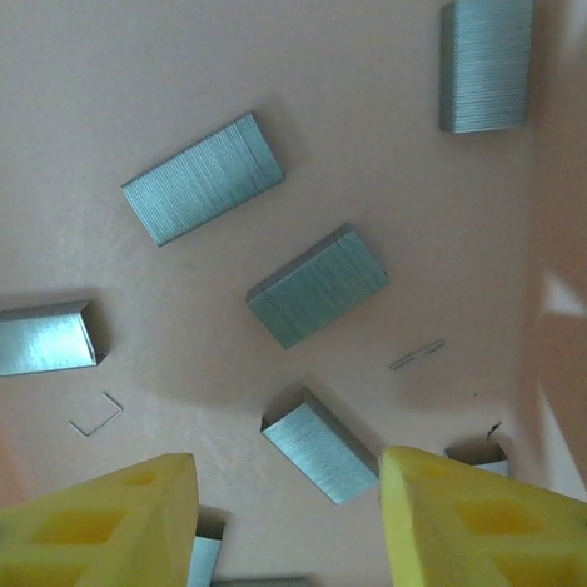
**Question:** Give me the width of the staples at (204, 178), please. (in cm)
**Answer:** 1.3 centimeters.

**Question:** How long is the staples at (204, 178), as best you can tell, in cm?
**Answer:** 2.7 centimeters.

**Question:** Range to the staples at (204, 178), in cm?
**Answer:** 8.5 centimeters.

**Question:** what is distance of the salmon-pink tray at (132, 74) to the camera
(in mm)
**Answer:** 84 millimeters.

